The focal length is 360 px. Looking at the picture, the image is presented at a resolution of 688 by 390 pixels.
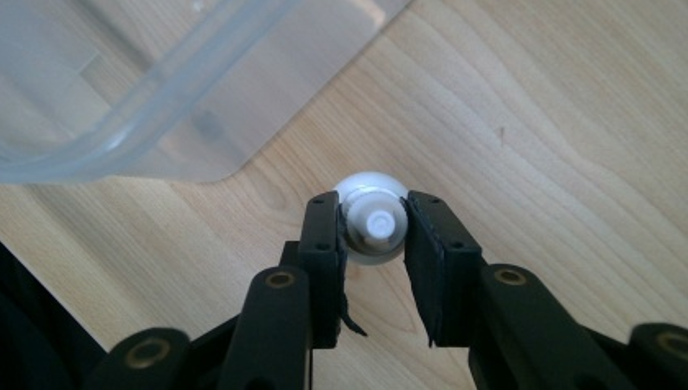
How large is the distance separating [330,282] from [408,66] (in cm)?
13.8

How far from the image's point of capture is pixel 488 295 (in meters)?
0.07

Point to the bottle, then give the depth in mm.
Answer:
(371, 223), 95 mm

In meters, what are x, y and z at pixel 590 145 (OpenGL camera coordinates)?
(0.124, 0.025, -0.178)

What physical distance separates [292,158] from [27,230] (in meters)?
0.14

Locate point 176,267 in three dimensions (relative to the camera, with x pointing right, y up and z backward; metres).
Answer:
(-0.084, -0.037, -0.178)

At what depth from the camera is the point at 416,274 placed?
91mm

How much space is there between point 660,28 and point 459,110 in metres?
0.11

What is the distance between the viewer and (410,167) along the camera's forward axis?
178 millimetres

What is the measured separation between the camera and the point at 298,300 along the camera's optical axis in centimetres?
6.4

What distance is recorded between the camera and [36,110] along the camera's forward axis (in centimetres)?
18.1

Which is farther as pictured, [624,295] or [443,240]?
[624,295]

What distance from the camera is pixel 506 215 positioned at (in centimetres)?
17.7

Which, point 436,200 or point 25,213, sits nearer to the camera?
point 436,200

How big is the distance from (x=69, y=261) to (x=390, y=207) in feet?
0.57

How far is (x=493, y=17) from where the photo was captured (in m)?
0.18

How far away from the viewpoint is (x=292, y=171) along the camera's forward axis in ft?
0.59

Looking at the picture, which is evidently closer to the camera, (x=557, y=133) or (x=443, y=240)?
(x=443, y=240)
